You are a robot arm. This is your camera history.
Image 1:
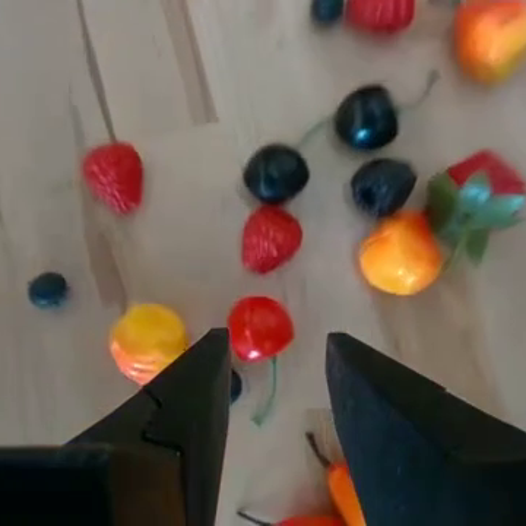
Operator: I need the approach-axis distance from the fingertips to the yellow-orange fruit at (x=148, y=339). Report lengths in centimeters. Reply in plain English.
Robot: 5.7 cm from the fingertips.
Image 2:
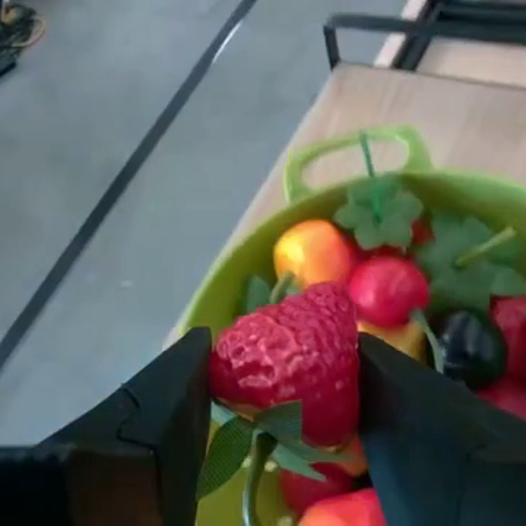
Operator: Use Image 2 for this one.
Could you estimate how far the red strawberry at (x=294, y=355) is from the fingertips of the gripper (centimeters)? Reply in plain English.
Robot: Roughly 2.0 cm.
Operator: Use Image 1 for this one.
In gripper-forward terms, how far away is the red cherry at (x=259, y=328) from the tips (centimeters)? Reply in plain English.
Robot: 6.7 cm.
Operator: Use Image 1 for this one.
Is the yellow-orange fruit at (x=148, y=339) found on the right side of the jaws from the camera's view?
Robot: No.
